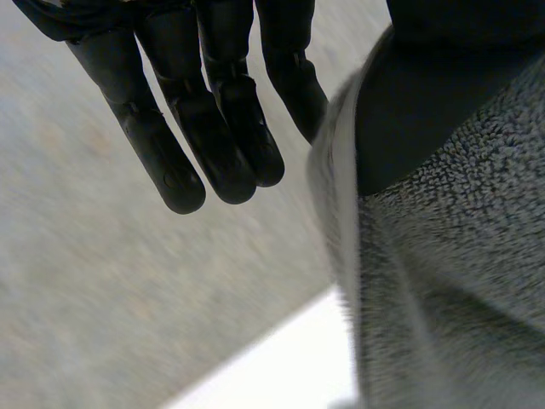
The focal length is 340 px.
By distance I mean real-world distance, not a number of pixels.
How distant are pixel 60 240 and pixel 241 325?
1.004 ft

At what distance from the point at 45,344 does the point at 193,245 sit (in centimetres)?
24.4

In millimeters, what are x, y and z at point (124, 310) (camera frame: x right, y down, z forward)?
(-224, 156, 501)

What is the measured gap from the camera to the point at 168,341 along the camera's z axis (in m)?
0.518

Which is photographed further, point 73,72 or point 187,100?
point 73,72

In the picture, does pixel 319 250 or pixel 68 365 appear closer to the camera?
pixel 68 365

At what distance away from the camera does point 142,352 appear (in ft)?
1.657

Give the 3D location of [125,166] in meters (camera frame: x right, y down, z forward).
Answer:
(-0.229, -0.063, 0.516)

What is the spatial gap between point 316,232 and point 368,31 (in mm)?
433

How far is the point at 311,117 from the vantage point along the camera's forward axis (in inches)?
5.87

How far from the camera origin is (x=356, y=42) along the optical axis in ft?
2.214

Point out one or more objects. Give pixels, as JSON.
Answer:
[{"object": "towel", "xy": [442, 290]}]

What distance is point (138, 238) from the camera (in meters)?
0.515

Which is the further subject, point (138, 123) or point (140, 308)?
point (140, 308)

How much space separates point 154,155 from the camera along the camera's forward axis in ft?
0.396

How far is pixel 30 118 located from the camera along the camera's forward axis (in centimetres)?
47.7

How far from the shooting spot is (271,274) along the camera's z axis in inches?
22.88
